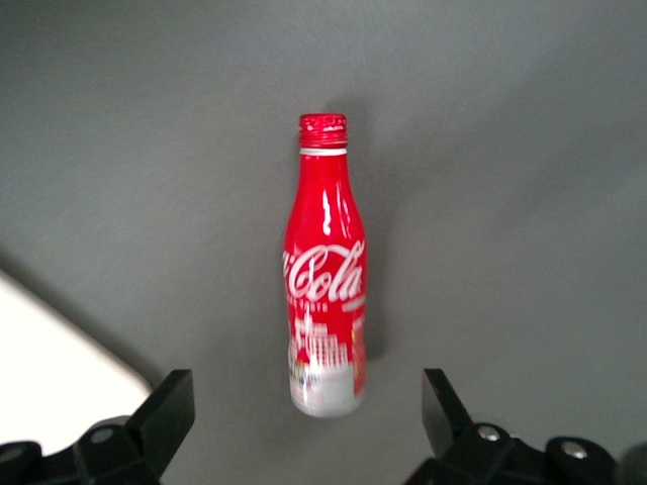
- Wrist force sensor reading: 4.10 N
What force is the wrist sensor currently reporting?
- 4.10 N
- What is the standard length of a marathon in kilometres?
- Approximately 42.2 kilometres
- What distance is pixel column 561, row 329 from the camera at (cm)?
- 28.9cm
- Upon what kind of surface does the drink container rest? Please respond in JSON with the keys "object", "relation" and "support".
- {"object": "red and white bottle", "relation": "on", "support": "plain grey surface"}
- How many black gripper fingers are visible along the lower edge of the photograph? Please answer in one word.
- Two
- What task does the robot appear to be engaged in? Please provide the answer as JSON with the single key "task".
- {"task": "positioning the open gripper, apparently to pick up the bottle"}
